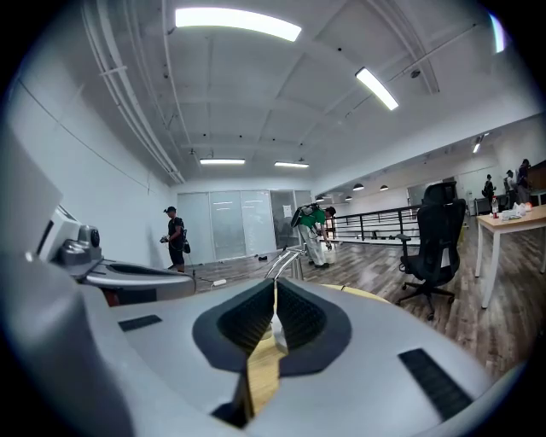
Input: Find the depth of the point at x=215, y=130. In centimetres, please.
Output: 313.8 centimetres
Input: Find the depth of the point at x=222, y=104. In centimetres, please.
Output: 235.7 centimetres
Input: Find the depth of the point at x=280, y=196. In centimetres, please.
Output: 524.3 centimetres
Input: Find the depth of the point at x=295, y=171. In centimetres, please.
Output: 564.1 centimetres
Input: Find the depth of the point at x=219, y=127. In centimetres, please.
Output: 308.6 centimetres
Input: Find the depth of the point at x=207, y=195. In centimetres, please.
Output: 427.3 centimetres
